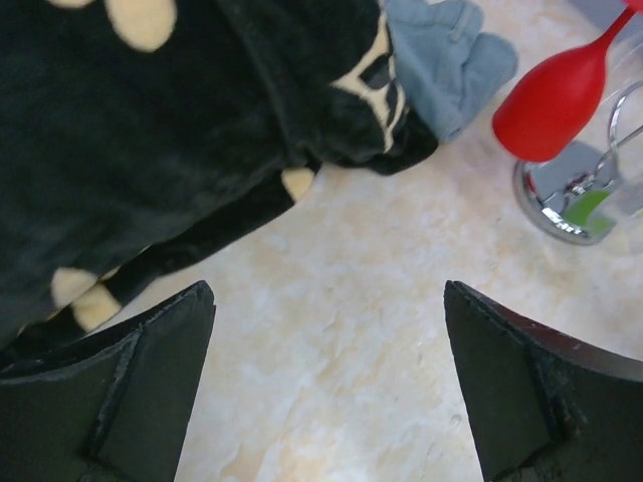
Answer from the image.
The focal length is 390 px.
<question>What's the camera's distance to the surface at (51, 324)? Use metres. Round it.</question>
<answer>Close to 0.35 m.</answer>
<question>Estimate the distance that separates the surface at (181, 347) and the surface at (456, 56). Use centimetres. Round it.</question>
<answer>Somewhere around 52 cm.</answer>
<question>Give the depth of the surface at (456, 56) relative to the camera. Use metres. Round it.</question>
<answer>Its depth is about 0.50 m.</answer>
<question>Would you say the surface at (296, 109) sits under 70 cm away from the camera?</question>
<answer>Yes</answer>
